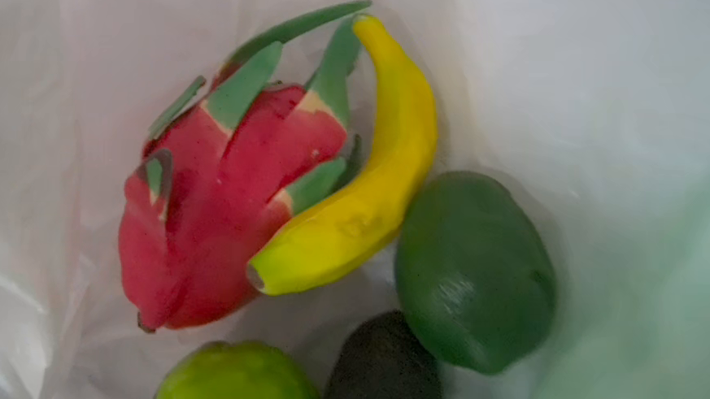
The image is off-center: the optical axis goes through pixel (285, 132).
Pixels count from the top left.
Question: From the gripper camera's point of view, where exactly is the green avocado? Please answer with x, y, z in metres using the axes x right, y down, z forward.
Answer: 0.073, 0.051, 0.212

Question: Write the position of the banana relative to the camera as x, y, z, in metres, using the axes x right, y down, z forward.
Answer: 0.038, 0.024, 0.251

